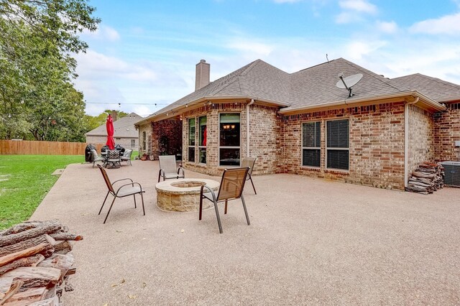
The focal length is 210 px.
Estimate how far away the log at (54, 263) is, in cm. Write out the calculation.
Opposite edges: (37, 265), (73, 265)
Real size ≈ 31.8 cm
Size in pixels = 73 - 37 = 36 px
Distance = focal length · real size / size in pixels = 210 · 31.8 / 36 = 185.5 cm
